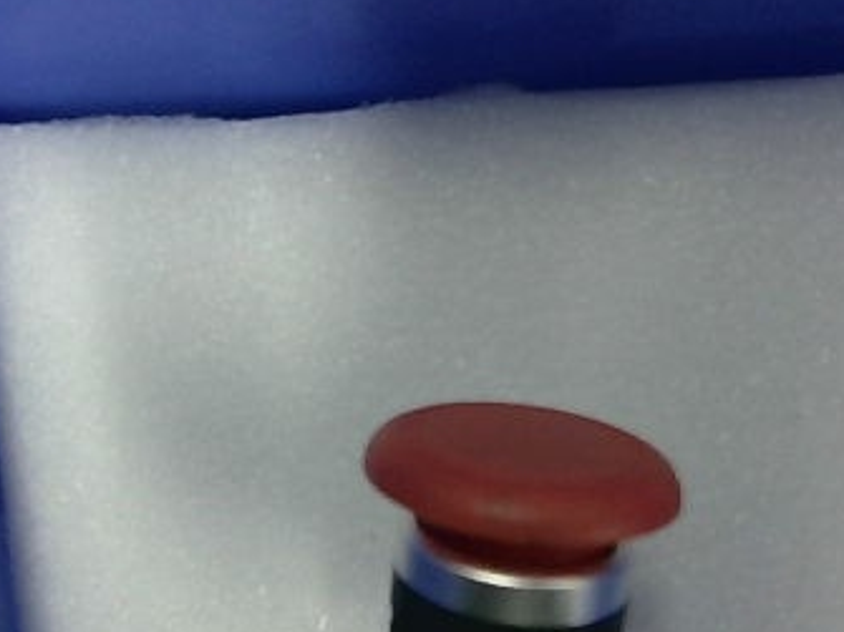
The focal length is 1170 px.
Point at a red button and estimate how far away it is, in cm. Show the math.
Position in the image: (512, 487)
Edge pixels: (381, 488), (678, 488)
Apparent span = 678 − 381 = 297 px
True span ≈ 3.4 cm
Distance = focal length × true span ÷ apparent span = 1170 × 3.4 ÷ 297 = 13.4 cm
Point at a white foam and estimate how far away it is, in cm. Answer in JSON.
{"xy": [782, 278], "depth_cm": 18.6}
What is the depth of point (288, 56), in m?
0.174
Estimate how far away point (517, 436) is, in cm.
13.7
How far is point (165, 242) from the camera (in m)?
0.187
